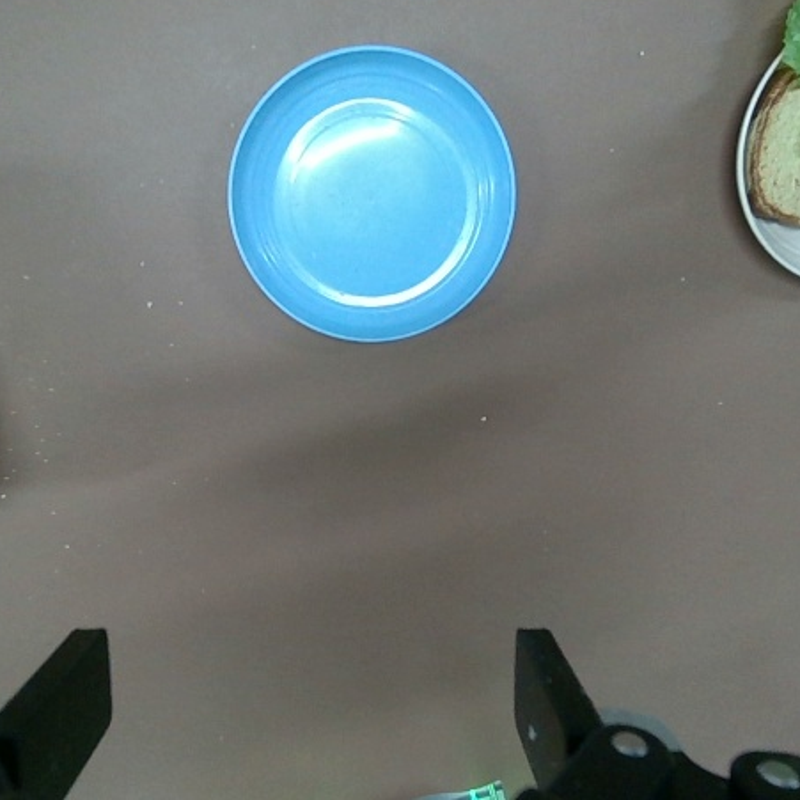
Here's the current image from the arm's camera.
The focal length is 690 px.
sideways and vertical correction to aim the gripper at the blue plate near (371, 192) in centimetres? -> 1.9 to the right, 16.8 up
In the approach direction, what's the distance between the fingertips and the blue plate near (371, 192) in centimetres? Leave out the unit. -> 34.0
